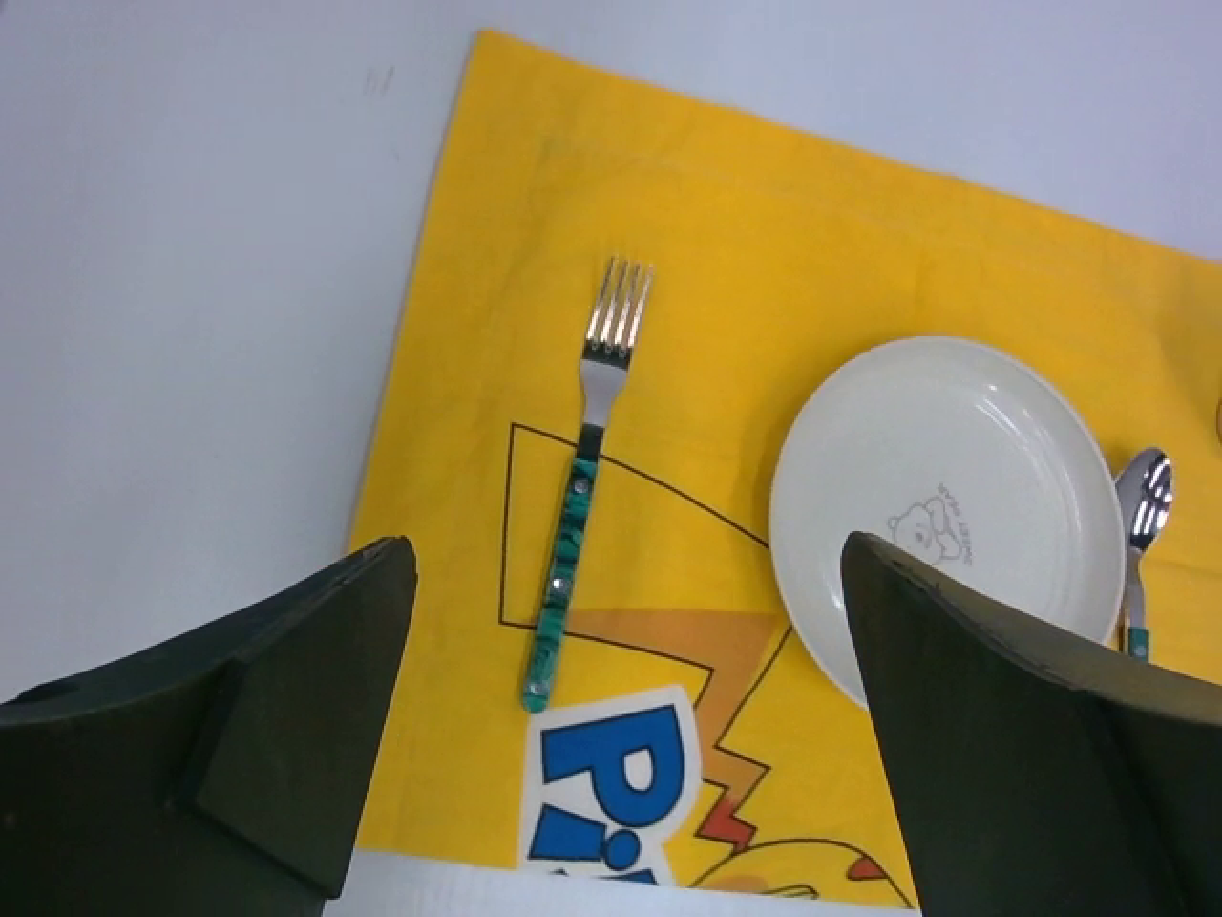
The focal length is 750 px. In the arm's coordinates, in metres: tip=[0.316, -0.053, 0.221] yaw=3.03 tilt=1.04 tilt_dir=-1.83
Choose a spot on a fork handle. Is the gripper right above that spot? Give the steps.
Fork handle: at (579, 491)
Spot straight below the gripper: (526, 564)
Gap right in the picture ≈ 0.022 m
Gap up in the picture ≈ 0.034 m
Picture right, in the arm's axes = (cos(yaw), sin(yaw)) = (cos(3.03), sin(3.03)) = (-0.994, 0.111)
Picture up, in the arm's axes = (-sin(yaw), cos(yaw)) = (-0.111, -0.994)
Move = gap right × picture right + gap up × picture up = 0.022 × (-0.994, 0.111) + 0.034 × (-0.111, -0.994) = (-0.026, -0.031) m
Goal = tip + move = (0.316, -0.053) + (-0.026, -0.031) = (0.290, -0.084) m
Distance to move = √((-0.026)² + (-0.031)²) = 0.040 m
Lined up (within 0.02 m)? 0.040 ≥ 0.02, so no
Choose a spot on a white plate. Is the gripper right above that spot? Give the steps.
White plate: at (936, 447)
Spot straight below the gripper: (526, 564)
Gap right in the picture ≈ 0.215 m
Gap up in the picture ≈ 0.061 m
Picture right, in the arm's axes = (cos(yaw), sin(yaw)) = (cos(3.03), sin(3.03)) = (-0.994, 0.111)
Picture up, in the arm's axes = (-sin(yaw), cos(yaw)) = (-0.111, -0.994)
Move = gap right × picture right + gap up × picture up = 0.215 × (-0.994, 0.111) + 0.061 × (-0.111, -0.994) = (-0.220, -0.037) m
Goal = tip + move = (0.316, -0.053) + (-0.220, -0.037) = (0.096, -0.090) m
Distance to move = √((-0.220)² + (-0.037)²) = 0.223 m
Lined up (within 0.02 m)? 0.223 ≥ 0.02, so no
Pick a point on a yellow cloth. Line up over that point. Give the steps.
Yellow cloth: at (804, 249)
Spot straight below the gripper: (526, 564)
Gap right in the picture ≈ 0.145 m
Gap up in the picture ≈ 0.166 m
Picture right, in the arm's axes = (cos(yaw), sin(yaw)) = (cos(3.03), sin(3.03)) = (-0.994, 0.111)
Picture up, in the arm's axes = (-sin(yaw), cos(yaw)) = (-0.111, -0.994)
Move = gap right × picture right + gap up × picture up = 0.145 × (-0.994, 0.111) + 0.166 × (-0.111, -0.994) = (-0.163, -0.149) m
Goal = tip + move = (0.316, -0.053) + (-0.163, -0.149) = (0.153, -0.202) m
Distance to move = √((-0.163)² + (-0.149)²) = 0.221 m
Lined up before moving (within 0.02 m)? 0.221 ≥ 0.02, so no
